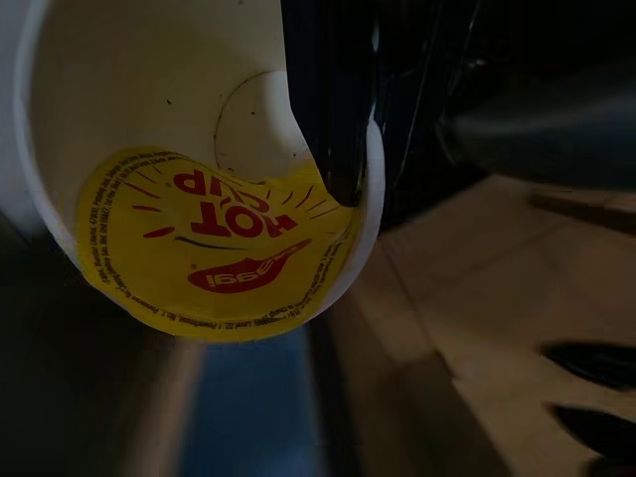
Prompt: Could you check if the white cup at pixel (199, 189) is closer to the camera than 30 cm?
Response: Yes.

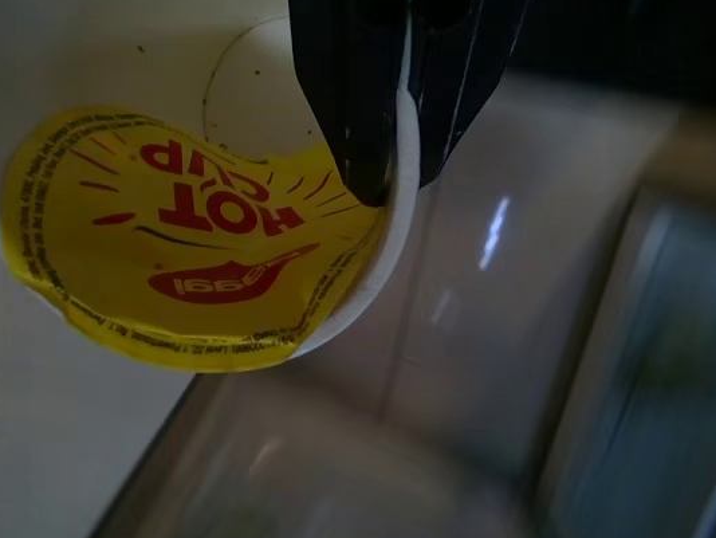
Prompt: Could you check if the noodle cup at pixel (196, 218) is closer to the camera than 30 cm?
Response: Yes.

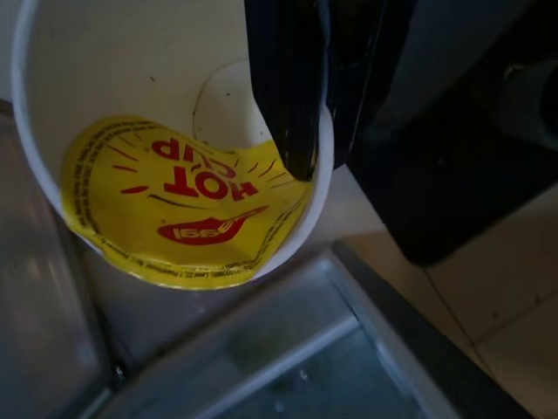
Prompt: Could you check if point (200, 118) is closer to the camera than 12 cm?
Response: No.

